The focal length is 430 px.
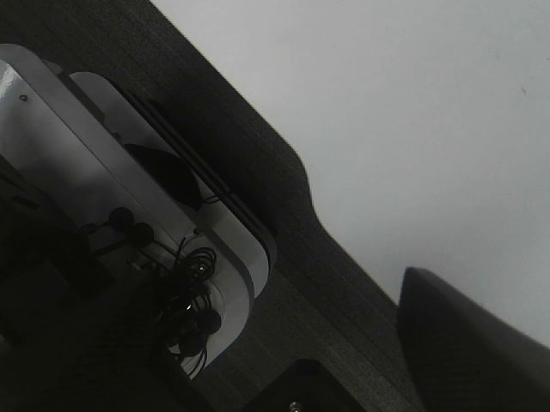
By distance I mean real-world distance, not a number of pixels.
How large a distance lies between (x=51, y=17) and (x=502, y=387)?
1287 millimetres

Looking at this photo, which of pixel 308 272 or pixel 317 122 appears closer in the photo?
pixel 317 122

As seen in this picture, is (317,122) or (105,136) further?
(105,136)

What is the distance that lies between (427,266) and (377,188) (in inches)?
2.56

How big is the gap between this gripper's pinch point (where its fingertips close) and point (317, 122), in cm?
20.8

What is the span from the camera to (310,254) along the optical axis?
1.06 m

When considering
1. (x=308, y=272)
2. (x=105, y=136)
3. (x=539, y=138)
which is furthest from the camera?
(x=308, y=272)

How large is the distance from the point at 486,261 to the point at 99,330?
279mm

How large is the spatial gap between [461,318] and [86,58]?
3.898 feet

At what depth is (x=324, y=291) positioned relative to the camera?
3.524 ft

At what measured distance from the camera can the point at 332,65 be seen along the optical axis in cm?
30.6

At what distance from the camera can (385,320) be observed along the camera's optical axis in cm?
106.7

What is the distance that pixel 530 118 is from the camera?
0.29 meters

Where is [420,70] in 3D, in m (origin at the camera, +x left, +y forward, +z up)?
(-0.100, 0.298, 0.082)

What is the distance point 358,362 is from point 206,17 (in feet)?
3.26

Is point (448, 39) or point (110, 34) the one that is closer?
point (448, 39)

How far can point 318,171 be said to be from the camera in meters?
0.31

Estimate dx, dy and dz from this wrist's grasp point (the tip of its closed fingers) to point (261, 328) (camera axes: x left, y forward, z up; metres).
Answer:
(0.035, 0.983, -0.325)

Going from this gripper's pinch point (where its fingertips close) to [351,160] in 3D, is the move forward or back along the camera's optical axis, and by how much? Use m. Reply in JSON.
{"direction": "forward", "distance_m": 0.187}

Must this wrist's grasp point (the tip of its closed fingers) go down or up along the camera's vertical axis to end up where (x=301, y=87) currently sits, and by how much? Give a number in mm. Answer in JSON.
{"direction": "up", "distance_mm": 105}

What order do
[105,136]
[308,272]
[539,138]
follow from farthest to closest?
[308,272], [105,136], [539,138]

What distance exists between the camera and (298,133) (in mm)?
312

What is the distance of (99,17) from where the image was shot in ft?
3.53

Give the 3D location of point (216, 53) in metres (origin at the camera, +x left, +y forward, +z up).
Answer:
(0.043, 0.316, 0.100)

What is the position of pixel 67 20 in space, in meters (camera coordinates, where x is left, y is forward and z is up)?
(0.525, 1.095, 0.429)

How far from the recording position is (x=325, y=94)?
30.8 centimetres

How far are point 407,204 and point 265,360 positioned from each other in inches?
36.51
